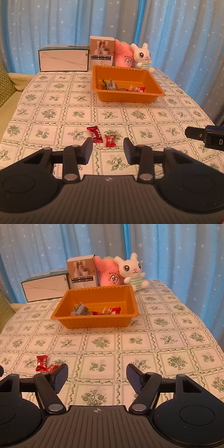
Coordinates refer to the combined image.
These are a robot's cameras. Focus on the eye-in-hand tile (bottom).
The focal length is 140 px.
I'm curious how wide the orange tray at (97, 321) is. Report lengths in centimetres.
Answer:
27.3
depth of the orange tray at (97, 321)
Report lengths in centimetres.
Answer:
44.0
